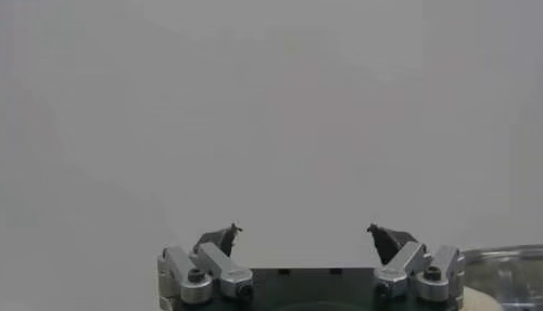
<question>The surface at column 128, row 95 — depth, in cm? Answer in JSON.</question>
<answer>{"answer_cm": 54.7}</answer>
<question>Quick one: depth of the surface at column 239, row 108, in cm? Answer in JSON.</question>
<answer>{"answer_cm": 55.3}</answer>
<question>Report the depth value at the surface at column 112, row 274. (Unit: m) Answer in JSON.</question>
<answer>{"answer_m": 0.601}</answer>
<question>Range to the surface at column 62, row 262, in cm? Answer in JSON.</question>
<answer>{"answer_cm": 59.4}</answer>
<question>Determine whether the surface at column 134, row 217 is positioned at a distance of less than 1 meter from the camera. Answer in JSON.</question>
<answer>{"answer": true}</answer>
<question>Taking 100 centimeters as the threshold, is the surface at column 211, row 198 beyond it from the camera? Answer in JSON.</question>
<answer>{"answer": false}</answer>
